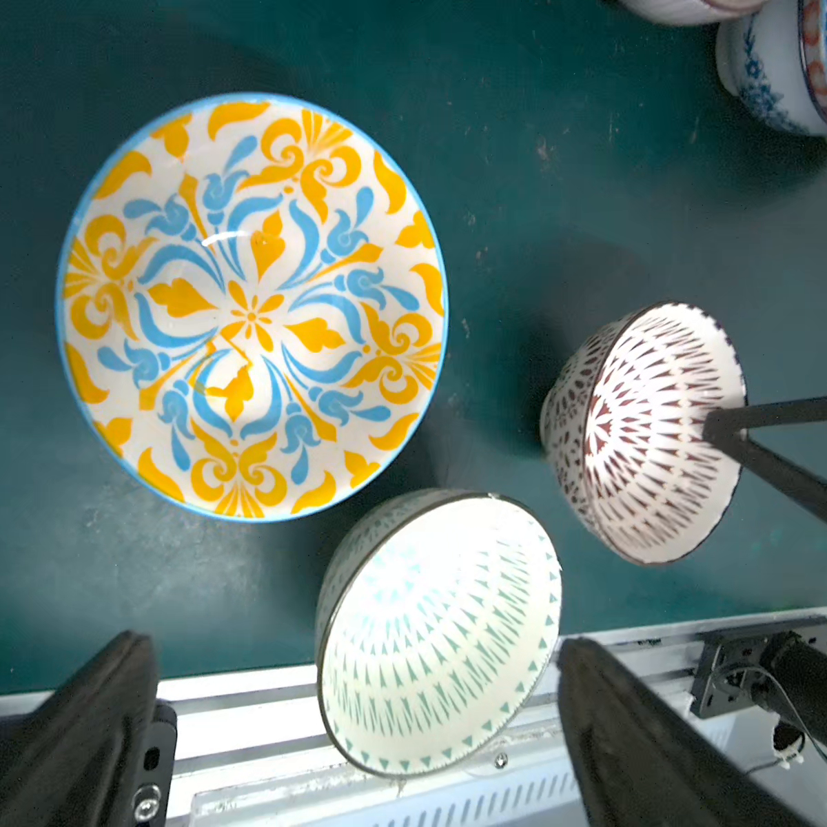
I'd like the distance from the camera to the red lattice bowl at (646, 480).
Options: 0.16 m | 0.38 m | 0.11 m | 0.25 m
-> 0.25 m
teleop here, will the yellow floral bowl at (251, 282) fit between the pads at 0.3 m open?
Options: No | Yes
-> Yes
